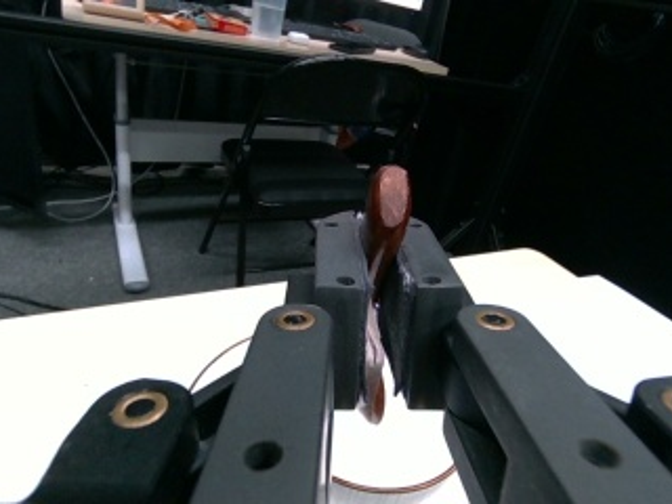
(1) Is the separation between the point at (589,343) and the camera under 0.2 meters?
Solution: No
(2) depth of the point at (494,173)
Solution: 1.374 meters
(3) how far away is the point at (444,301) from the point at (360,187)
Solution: 1.181 meters
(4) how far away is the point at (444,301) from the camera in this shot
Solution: 0.083 meters
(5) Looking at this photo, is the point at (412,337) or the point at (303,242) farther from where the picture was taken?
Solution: The point at (303,242)
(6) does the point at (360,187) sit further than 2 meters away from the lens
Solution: No
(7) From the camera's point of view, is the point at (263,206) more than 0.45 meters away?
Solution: Yes
